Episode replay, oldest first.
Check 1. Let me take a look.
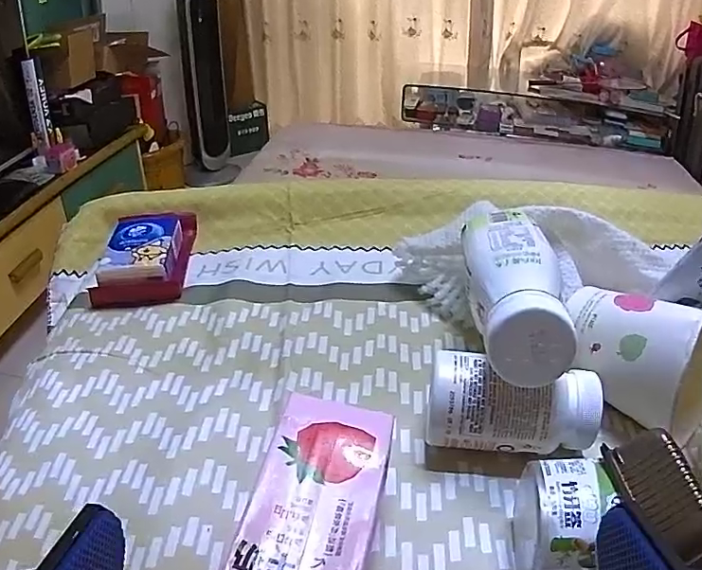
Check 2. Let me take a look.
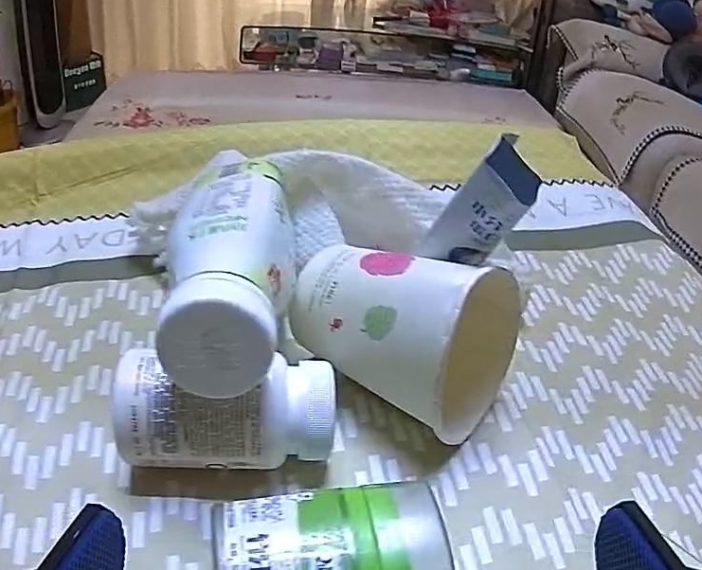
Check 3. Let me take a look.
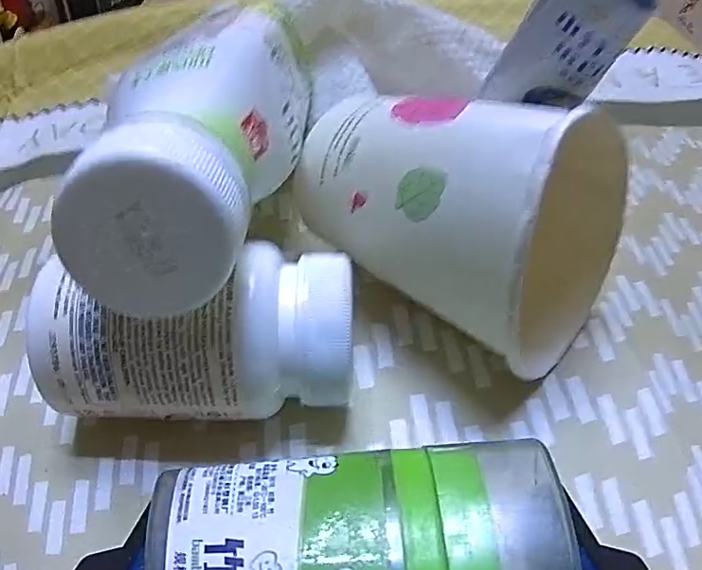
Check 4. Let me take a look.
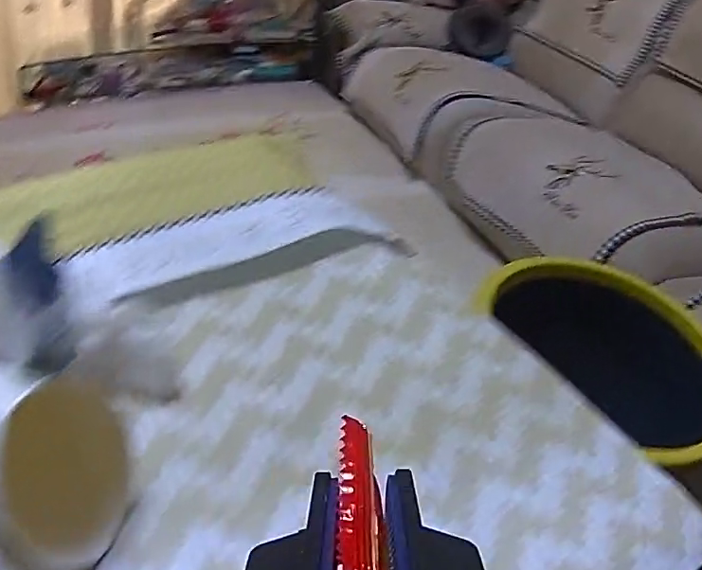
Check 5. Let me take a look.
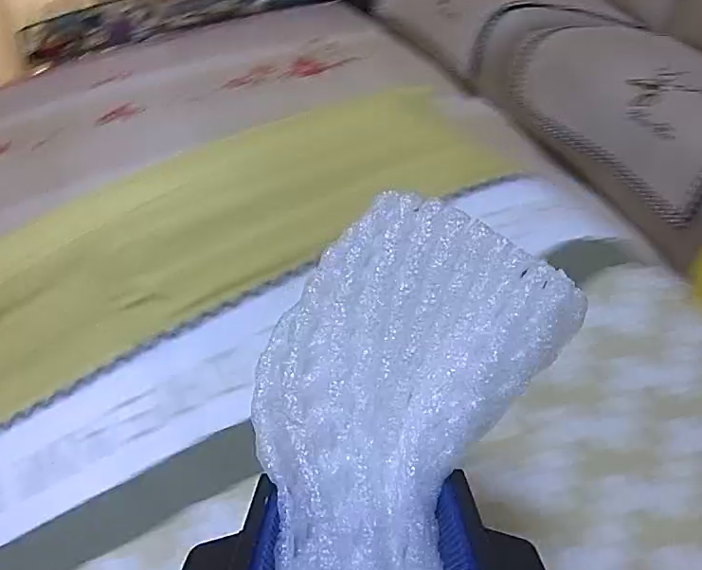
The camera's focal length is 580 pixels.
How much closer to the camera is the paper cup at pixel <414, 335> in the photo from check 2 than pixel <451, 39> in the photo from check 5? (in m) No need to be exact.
1.28
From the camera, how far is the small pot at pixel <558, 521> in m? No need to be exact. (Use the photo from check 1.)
0.19
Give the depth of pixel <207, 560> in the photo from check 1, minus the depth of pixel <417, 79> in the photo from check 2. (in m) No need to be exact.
-2.13
